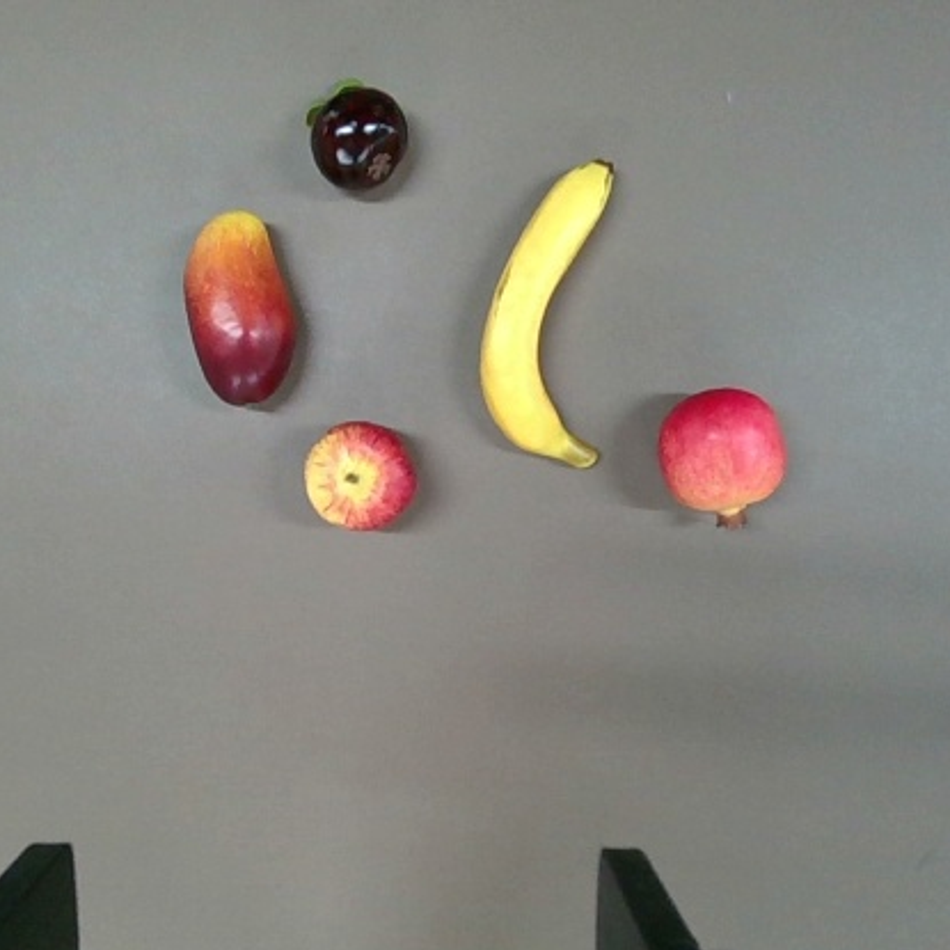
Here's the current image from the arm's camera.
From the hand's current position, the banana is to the right.
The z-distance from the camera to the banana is 0.561 metres.
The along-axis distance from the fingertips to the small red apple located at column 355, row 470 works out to 0.398 metres.
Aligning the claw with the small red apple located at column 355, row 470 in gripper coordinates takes 0.013 metres to the left and 0.083 metres up.
